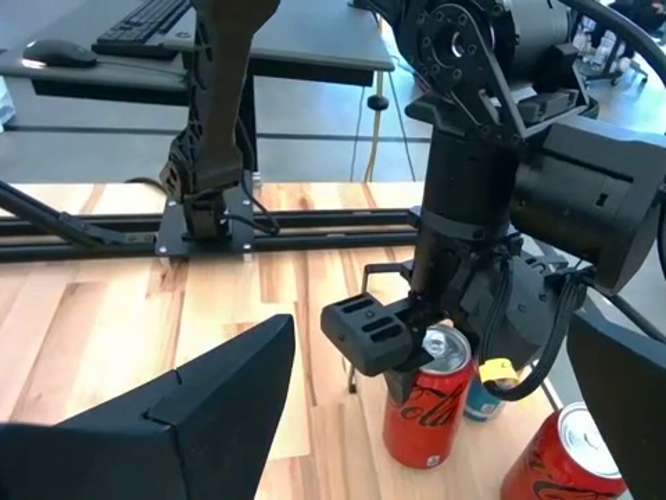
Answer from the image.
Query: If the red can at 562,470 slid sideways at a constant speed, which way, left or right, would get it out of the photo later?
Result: Left.
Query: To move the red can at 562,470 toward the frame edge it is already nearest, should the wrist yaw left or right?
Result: Left.
